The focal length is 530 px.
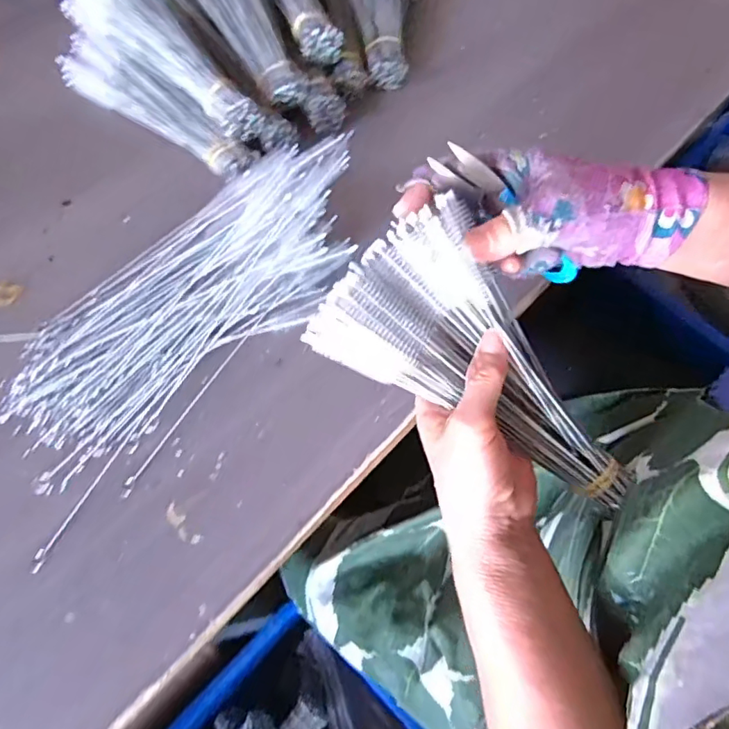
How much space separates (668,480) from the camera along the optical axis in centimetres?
26.4

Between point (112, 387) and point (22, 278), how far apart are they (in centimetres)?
14.6

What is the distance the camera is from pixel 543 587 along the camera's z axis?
29.1 centimetres

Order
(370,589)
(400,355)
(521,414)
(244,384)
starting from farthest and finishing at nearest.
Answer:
(370,589)
(244,384)
(521,414)
(400,355)

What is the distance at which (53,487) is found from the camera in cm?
39.2

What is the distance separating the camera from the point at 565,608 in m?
0.294

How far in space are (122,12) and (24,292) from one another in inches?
10.57

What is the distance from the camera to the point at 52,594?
1.208ft

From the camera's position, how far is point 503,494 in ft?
0.958

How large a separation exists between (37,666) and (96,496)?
0.100 meters

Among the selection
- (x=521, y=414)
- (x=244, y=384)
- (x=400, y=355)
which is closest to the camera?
(x=400, y=355)

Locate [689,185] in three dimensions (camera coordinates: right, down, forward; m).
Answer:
(0.182, -0.100, 0.278)

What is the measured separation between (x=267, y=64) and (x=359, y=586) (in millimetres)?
500

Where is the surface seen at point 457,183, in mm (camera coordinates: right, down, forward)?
(54, -105, 298)

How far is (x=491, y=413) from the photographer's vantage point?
0.291 meters

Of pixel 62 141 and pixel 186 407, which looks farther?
pixel 62 141

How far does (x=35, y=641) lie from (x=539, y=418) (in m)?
0.342

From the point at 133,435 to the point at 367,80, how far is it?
1.268 ft

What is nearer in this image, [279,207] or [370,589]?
[279,207]

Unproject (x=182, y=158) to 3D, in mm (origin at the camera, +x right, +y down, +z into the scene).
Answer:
(-169, -194, 498)

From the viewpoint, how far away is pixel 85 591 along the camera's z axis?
368mm

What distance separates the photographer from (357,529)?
22.12 inches

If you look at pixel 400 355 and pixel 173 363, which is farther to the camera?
pixel 173 363
